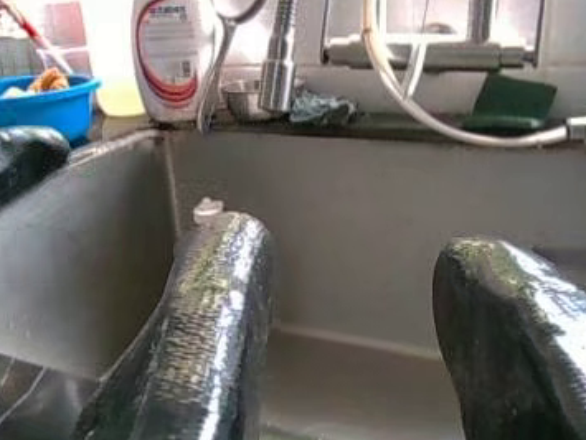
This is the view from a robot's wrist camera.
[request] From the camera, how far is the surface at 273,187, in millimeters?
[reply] Roughly 659 mm
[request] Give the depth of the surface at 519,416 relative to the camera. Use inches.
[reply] Roughly 2.7 in
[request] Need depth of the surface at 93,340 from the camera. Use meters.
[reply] Roughly 0.616 m
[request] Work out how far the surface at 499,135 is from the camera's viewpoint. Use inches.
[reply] Roughly 21.6 in
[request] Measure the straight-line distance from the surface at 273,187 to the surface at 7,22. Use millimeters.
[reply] Roughly 352 mm
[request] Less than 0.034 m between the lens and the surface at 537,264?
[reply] No
